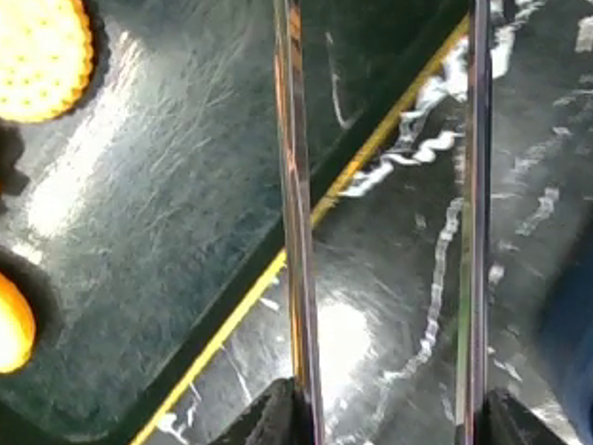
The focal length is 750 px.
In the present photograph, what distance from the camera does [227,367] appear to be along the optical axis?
273 mm

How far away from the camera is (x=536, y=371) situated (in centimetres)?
25.8

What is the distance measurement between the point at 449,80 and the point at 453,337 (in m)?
0.09

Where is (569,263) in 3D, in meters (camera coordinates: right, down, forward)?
(0.095, 0.014, 0.251)

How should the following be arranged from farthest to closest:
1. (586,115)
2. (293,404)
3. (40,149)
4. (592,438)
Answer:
1. (40,149)
2. (586,115)
3. (592,438)
4. (293,404)

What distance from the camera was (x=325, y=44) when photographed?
0.818 ft

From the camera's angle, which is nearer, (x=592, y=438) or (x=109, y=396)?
(x=592, y=438)

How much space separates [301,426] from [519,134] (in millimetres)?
149

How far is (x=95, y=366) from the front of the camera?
276mm

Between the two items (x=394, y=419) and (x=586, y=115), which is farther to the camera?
(x=394, y=419)

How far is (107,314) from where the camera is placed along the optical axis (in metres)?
0.27

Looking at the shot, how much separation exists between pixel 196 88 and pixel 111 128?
3.2cm

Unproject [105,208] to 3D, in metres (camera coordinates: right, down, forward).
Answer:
(-0.064, -0.004, 0.266)

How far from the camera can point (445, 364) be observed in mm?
263

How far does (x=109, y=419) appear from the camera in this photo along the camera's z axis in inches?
10.97

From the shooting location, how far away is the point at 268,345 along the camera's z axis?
0.885 feet

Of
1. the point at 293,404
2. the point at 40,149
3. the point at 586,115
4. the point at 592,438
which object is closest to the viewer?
the point at 293,404

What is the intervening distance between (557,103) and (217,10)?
0.12 m

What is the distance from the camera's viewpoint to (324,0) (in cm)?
24.8

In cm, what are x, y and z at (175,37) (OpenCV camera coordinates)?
(-3.8, -5.9, 25.5)

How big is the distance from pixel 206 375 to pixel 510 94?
14.6 cm

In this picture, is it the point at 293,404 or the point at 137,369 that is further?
the point at 137,369

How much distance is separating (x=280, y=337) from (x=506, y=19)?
133mm
